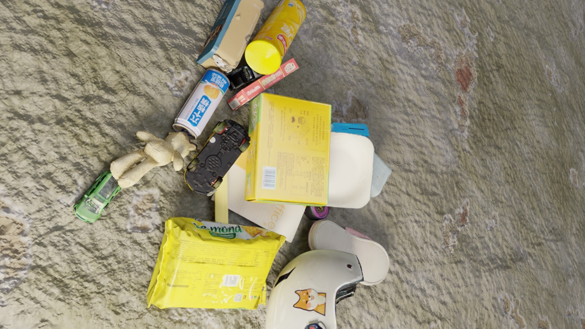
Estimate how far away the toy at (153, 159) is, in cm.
72.1
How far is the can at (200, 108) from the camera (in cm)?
79.5
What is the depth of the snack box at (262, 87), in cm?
86.7
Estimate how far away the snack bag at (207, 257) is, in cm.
75.9
